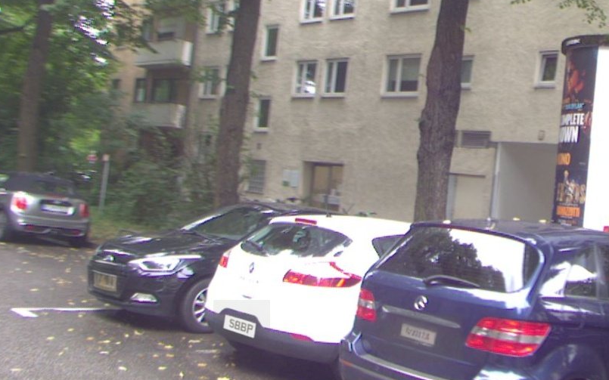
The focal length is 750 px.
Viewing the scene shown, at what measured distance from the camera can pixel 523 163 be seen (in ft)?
72.2

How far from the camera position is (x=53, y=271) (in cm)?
1244

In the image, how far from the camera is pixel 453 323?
14.6 ft

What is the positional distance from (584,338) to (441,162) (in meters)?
7.78

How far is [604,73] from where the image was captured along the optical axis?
31.5 ft

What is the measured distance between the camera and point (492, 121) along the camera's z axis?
70.7ft

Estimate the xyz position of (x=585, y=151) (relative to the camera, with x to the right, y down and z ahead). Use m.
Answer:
(3.81, -0.52, 9.72)

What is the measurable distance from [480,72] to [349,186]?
6.55 meters

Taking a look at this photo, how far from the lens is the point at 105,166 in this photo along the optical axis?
27158 millimetres

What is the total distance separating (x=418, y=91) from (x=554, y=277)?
23742mm

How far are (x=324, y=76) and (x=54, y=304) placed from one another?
65.1 feet

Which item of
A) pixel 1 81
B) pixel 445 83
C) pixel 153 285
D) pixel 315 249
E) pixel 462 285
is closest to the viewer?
pixel 462 285

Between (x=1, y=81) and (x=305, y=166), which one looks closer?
(x=305, y=166)

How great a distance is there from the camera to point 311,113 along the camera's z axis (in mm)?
28526

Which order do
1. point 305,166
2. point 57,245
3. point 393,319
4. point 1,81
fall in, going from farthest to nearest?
point 1,81 → point 305,166 → point 57,245 → point 393,319

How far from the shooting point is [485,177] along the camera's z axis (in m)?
21.7

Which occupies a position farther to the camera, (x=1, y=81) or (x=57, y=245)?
(x=1, y=81)

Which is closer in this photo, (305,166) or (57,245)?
(57,245)

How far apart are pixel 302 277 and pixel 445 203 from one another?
6.14 m

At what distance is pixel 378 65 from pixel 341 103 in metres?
2.16

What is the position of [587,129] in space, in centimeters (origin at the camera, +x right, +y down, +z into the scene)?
(384, -81, 972)

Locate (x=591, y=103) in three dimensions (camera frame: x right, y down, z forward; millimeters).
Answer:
(3885, -1156, 9709)

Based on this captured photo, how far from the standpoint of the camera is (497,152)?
21310mm
